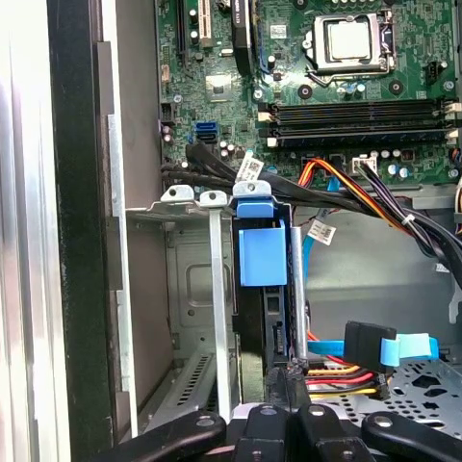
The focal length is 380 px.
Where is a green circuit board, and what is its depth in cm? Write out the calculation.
Location: (192, 77)
Edges: (161, 92), (455, 92)
Size in pixels = 455 - 161 = 294 px
Real size ~ 24.3 cm
Depth = focal length * real size / size in pixels = 380 * 24.3 / 294 = 31.4 cm
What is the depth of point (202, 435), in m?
0.103
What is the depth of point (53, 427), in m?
0.337
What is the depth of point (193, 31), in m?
0.305
